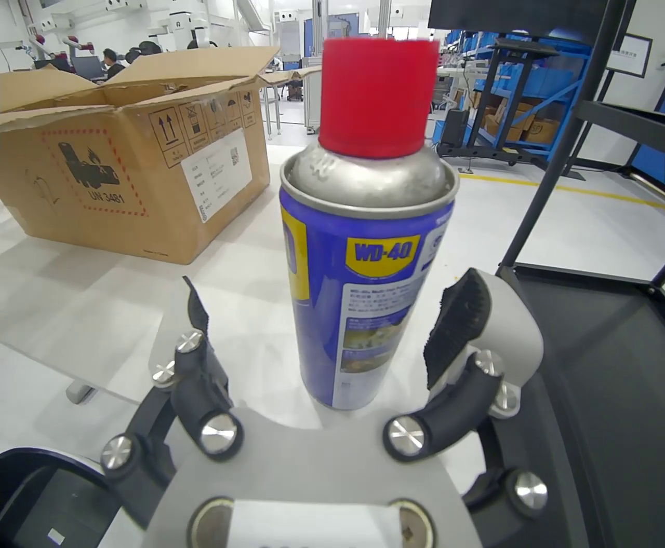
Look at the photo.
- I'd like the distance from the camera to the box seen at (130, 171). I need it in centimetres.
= 21.5
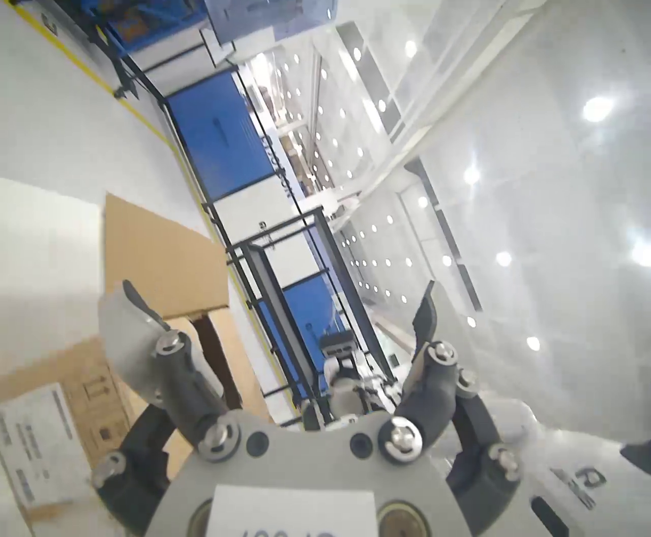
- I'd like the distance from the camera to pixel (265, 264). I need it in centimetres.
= 127.5
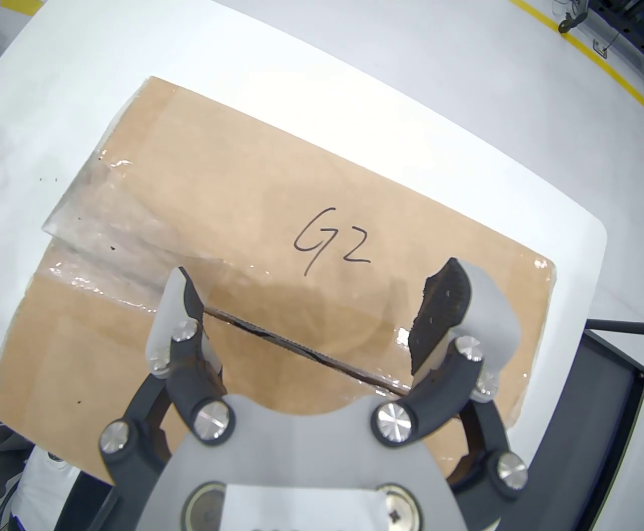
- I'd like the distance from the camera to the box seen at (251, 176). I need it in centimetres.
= 14.8
